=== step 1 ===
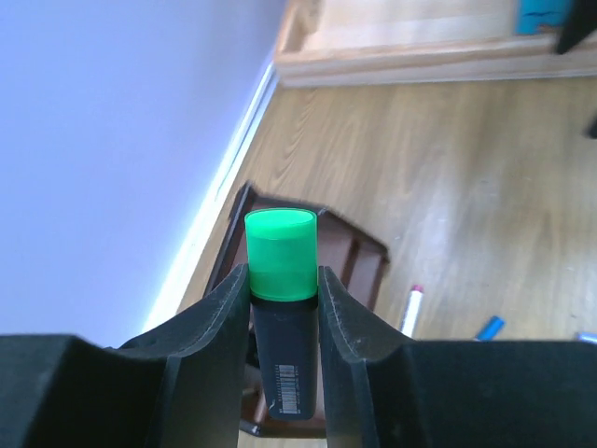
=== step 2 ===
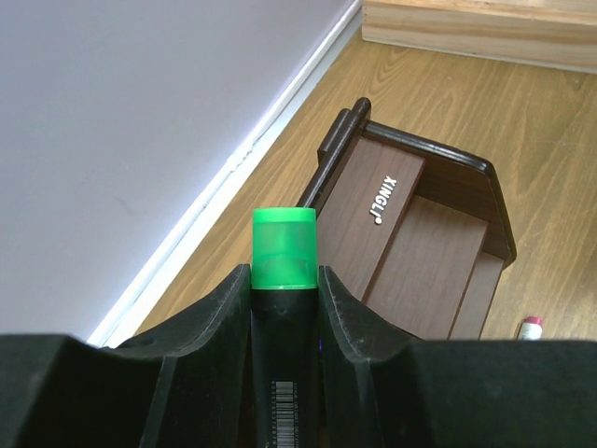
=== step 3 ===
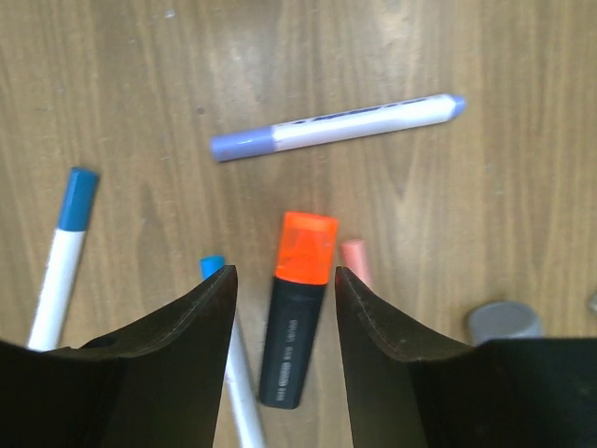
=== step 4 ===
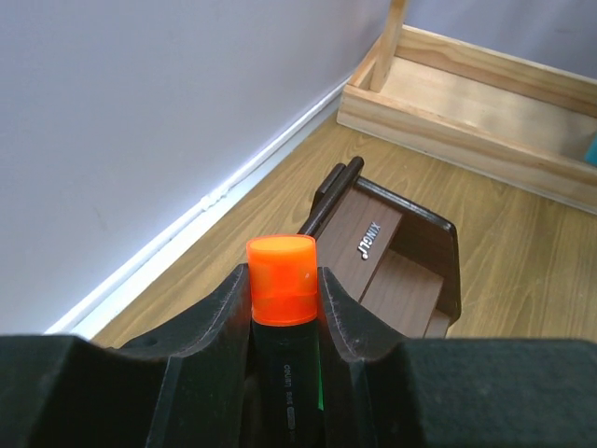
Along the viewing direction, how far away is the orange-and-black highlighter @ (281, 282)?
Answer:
13.4 cm.
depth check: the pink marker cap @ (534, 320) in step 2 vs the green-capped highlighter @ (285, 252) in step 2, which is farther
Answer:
The pink marker cap.
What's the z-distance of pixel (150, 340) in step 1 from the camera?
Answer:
7.6 cm.
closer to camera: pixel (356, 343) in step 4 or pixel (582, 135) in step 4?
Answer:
Pixel (356, 343) in step 4.
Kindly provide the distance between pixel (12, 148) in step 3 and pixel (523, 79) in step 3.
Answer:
25.8 cm.
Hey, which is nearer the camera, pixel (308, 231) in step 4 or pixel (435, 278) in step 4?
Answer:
Pixel (308, 231) in step 4.
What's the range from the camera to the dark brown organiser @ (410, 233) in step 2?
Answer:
22.6 cm.
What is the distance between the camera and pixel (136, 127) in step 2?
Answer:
27.9 cm.
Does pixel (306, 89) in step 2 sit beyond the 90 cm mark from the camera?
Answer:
Nope.
